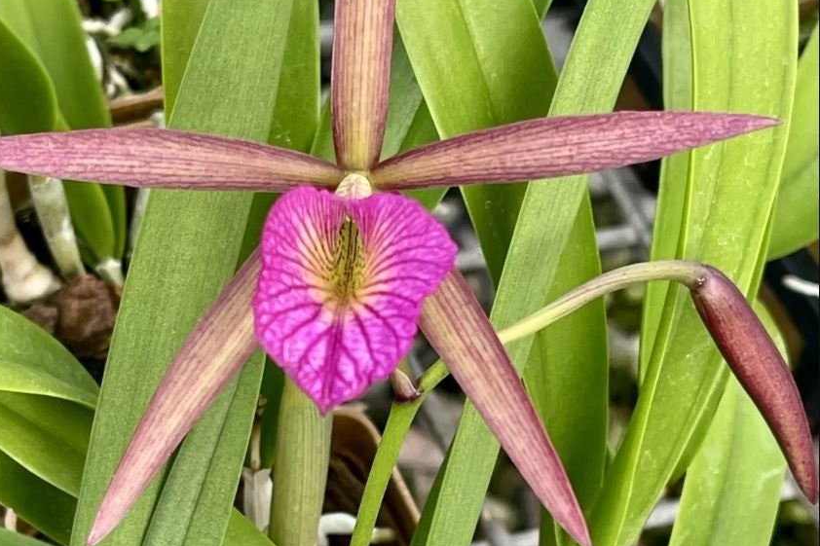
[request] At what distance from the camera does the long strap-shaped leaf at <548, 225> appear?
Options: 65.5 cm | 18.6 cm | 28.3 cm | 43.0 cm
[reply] 28.3 cm
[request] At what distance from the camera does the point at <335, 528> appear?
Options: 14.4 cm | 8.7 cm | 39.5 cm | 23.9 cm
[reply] 39.5 cm
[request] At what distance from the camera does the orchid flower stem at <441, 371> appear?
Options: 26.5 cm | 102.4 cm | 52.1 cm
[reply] 26.5 cm
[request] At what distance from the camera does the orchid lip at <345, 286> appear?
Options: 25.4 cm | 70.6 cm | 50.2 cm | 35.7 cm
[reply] 25.4 cm
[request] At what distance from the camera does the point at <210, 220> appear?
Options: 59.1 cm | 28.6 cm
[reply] 28.6 cm
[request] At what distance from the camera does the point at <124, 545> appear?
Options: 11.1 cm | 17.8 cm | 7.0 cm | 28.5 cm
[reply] 28.5 cm
